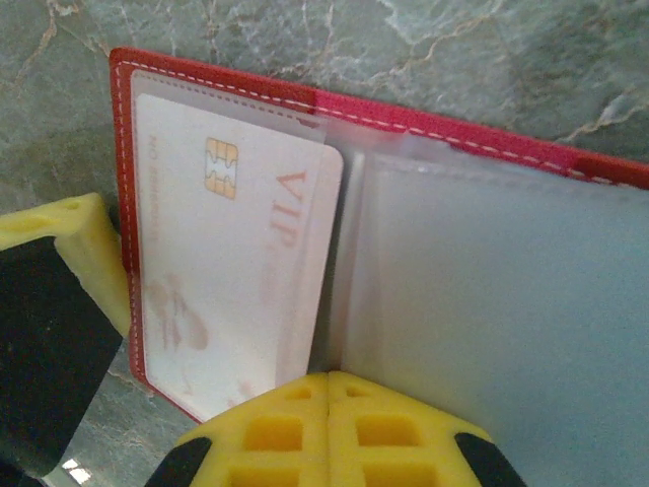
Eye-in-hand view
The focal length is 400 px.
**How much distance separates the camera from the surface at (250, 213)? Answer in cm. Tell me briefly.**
In this image, the depth of the surface at (250, 213) is roughly 8.8 cm.

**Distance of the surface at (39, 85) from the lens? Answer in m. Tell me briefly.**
The distance between the lens and the surface at (39, 85) is 0.124 m.

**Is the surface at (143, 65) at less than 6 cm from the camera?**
No.

